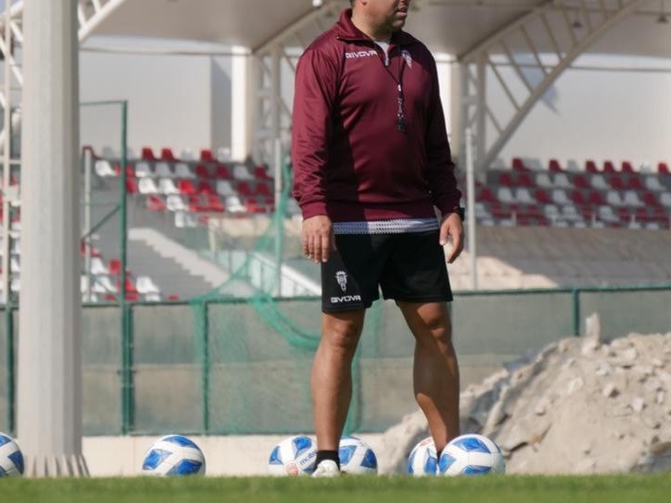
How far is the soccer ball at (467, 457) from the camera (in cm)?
1399.2
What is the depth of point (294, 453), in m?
17.02
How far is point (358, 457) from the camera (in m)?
16.42
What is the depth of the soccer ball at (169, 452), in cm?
1670.3
